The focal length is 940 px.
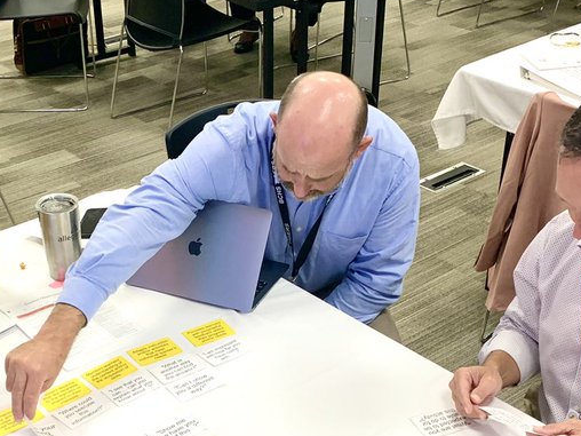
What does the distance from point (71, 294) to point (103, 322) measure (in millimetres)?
110

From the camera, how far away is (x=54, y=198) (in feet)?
6.83

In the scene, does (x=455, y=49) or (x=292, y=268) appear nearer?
(x=292, y=268)

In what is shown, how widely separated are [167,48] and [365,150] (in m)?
2.61

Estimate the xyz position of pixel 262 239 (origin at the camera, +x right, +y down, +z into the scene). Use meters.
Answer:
(-0.06, 0.05, 1.95)

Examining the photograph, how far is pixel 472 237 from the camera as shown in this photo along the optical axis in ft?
13.1

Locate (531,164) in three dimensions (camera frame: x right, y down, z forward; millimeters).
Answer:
(736, -157, 3024)

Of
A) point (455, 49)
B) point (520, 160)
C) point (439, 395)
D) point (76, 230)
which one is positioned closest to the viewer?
point (439, 395)

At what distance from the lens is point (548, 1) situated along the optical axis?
6.72 metres

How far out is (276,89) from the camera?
17.4 ft

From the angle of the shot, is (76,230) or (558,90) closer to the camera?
(76,230)

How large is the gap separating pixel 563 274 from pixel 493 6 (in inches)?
197

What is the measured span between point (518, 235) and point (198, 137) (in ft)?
4.21

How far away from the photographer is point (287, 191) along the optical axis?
2295 mm

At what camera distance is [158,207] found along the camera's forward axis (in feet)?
6.68

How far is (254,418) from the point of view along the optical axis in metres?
1.70

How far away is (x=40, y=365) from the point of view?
171 cm

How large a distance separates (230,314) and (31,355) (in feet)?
1.52

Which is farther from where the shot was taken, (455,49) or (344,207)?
(455,49)

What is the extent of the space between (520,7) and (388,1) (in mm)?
874

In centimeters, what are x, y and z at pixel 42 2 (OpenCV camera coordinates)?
(-132, -114, 507)

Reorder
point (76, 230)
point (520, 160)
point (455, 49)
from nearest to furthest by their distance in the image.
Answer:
point (76, 230) < point (520, 160) < point (455, 49)

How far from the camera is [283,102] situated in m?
2.10
